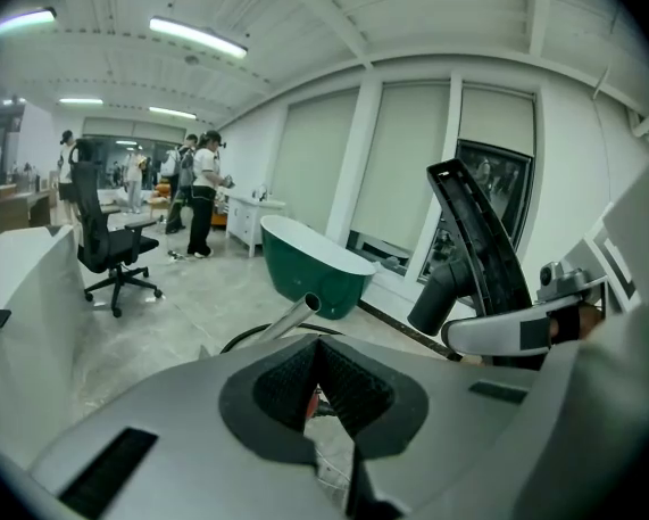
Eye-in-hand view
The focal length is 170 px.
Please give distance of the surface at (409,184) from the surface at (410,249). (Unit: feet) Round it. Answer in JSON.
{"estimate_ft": 2}
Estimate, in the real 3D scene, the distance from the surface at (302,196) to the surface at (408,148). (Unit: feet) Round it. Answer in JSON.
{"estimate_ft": 5}
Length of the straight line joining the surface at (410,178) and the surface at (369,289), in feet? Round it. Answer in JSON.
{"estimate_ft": 4}
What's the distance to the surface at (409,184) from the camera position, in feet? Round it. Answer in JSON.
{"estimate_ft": 5}
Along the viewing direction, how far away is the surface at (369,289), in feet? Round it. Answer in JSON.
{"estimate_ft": 6}
